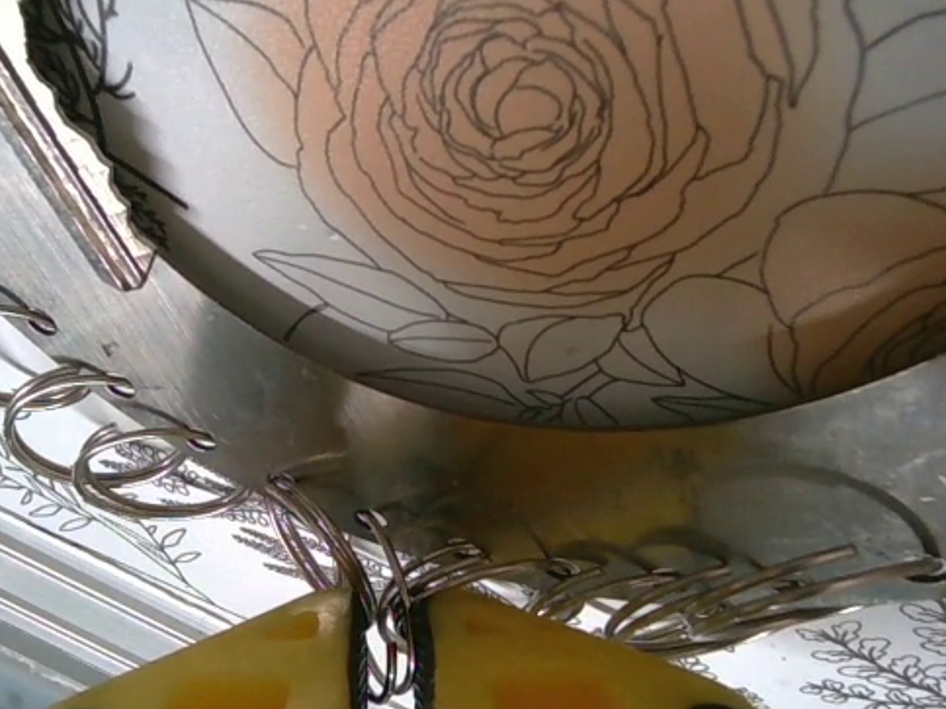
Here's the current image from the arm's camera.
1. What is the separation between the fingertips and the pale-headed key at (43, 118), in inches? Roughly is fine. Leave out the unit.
3
